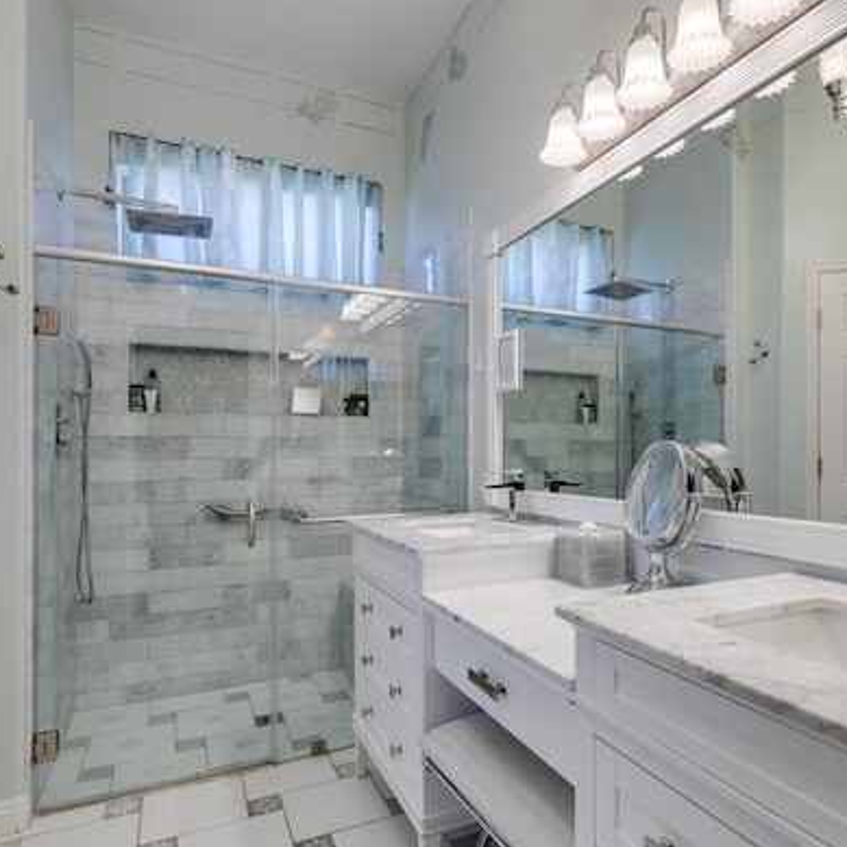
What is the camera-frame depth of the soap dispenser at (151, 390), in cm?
274.0
